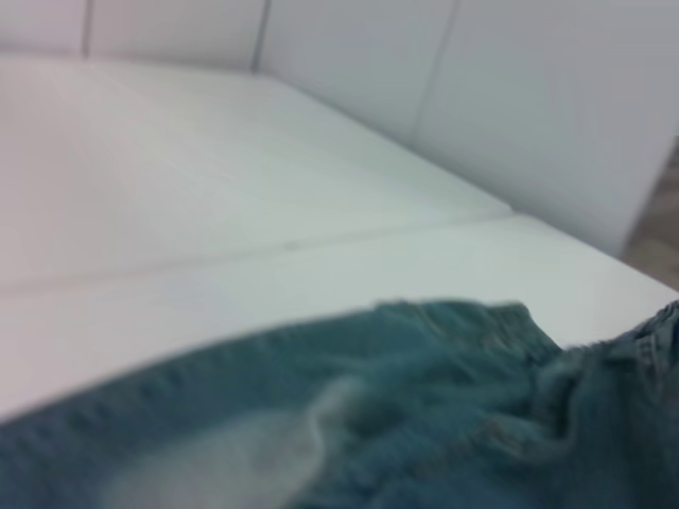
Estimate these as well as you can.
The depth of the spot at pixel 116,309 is 44.3 cm.
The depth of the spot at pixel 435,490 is 35.1 cm.
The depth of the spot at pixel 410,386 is 41.4 cm.
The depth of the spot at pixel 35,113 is 73.7 cm.
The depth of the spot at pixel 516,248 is 77.0 cm.
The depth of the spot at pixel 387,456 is 33.8 cm.
